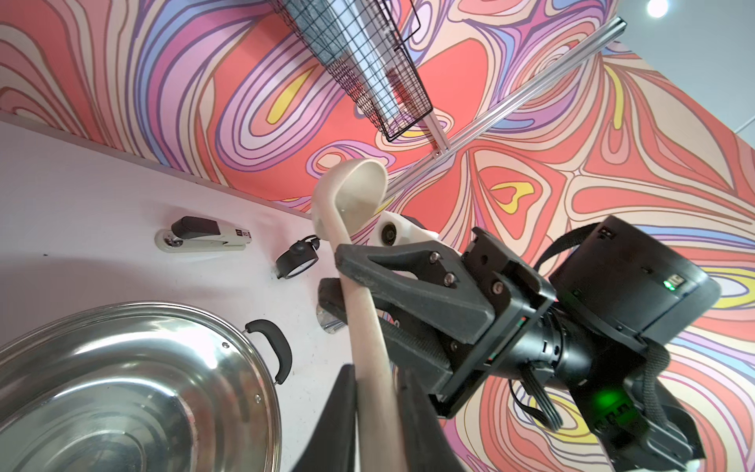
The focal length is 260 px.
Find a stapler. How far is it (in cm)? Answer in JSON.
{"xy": [205, 239], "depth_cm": 43.6}
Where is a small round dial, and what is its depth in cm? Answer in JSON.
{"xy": [296, 264], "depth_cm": 56.1}
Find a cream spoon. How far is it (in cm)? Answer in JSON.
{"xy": [367, 327], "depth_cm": 10.6}
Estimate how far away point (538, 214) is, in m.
0.714
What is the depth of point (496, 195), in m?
0.775
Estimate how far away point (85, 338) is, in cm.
23.5
